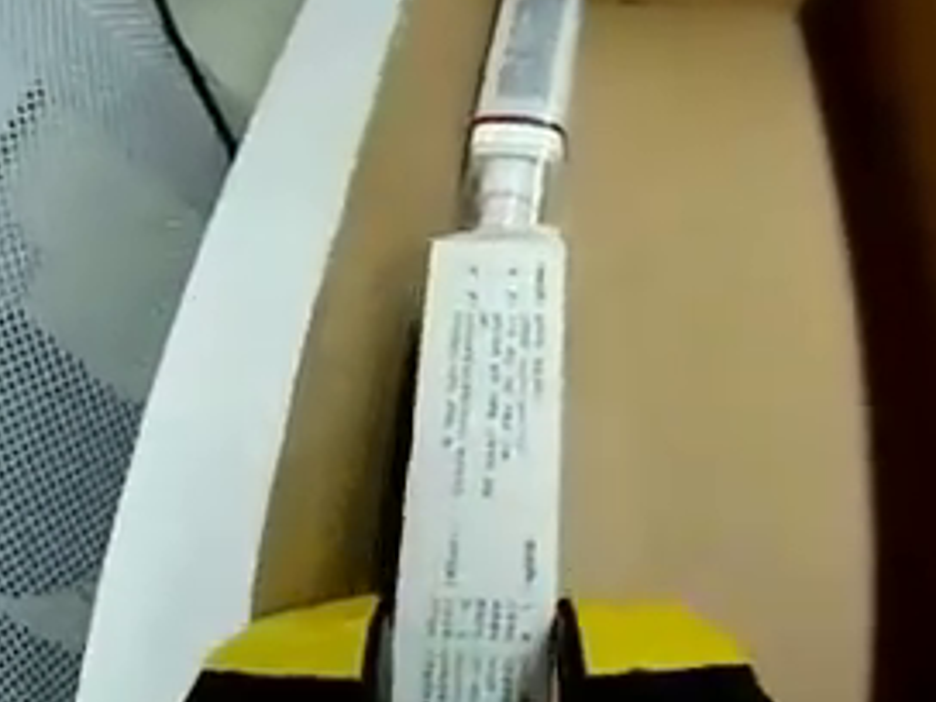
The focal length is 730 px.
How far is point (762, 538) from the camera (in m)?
0.168
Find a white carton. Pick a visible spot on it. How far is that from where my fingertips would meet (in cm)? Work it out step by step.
Where the fingertips would meet: at (532, 579), depth ≈ 12.8 cm
White carton: at (480, 545), depth ≈ 11.6 cm
Forward = object depth − fingertip depth = 11.6 − 12.8 = -1.2 cm
Right of the fingertips ≈ -1.0 cm
Down from the fingertips ≈ -1.2 cm
Straight-line distance = √(forward² + right² + down²) = √((-1.2)² + (-1.0)² + (-1.2)²) = 2.0 cm
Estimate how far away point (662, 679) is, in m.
0.081
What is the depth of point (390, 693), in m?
0.103
